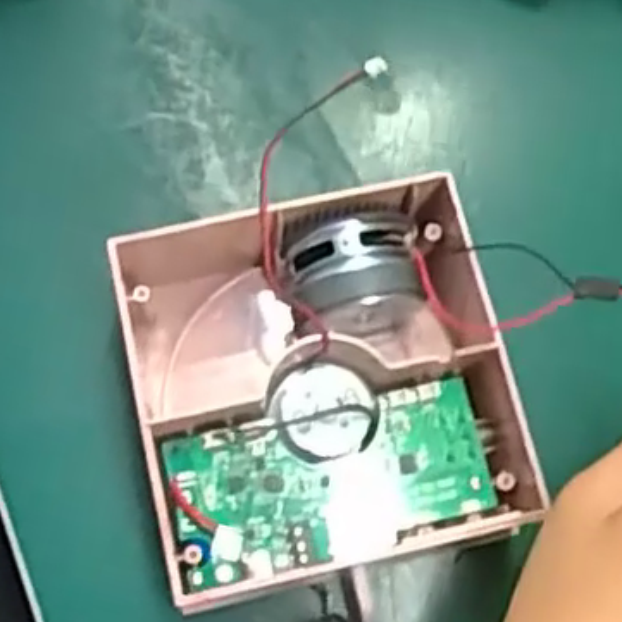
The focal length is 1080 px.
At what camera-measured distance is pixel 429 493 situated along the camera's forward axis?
298mm

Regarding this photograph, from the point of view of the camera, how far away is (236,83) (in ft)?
1.202

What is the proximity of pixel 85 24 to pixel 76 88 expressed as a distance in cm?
2.3

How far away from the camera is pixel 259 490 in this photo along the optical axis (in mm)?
296

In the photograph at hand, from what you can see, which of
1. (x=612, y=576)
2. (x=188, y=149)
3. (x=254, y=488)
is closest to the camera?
(x=612, y=576)

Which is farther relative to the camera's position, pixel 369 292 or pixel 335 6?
pixel 335 6

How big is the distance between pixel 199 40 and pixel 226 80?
1.7cm

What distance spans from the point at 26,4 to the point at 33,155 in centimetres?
5.2

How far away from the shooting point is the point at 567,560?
9.70 inches

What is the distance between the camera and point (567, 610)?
0.792 ft

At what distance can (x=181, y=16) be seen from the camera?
36.7 centimetres

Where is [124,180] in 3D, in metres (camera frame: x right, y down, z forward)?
(-0.062, -0.044, 0.354)

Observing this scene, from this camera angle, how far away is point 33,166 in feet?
1.165

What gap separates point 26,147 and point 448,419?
16.7 centimetres

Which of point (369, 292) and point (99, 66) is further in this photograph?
point (99, 66)

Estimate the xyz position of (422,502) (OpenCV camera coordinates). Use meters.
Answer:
(0.031, 0.052, 0.298)

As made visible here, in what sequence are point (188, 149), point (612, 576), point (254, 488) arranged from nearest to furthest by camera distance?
1. point (612, 576)
2. point (254, 488)
3. point (188, 149)

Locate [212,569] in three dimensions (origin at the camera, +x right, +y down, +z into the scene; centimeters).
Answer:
(-2.6, 6.9, 28.8)

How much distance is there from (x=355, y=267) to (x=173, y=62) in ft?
0.372

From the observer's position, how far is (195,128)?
357 millimetres

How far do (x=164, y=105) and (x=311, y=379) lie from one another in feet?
0.386

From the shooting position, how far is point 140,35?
0.363 metres
